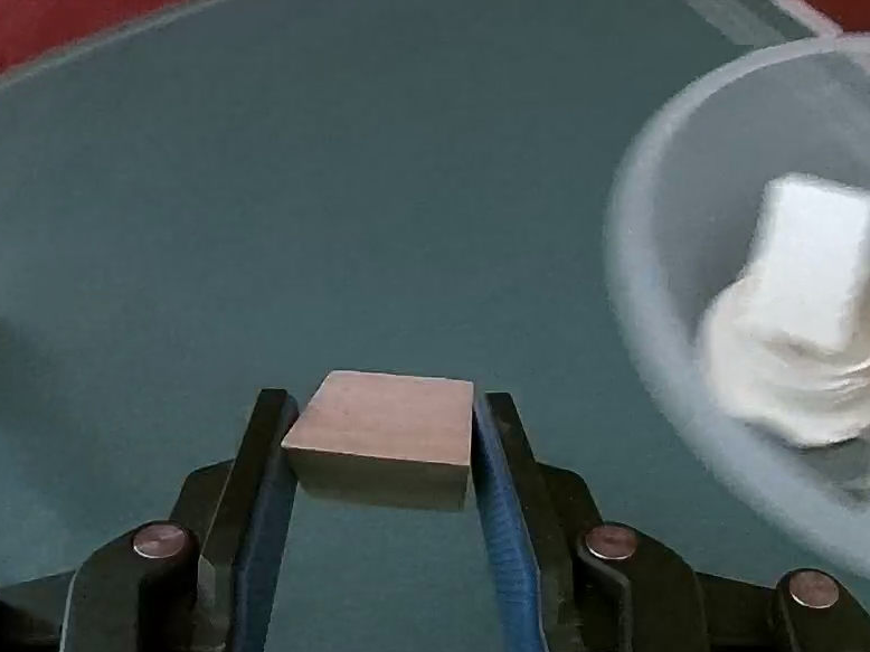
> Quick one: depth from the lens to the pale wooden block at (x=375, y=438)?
~0.108 meters.
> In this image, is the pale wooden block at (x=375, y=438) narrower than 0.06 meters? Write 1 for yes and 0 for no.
1
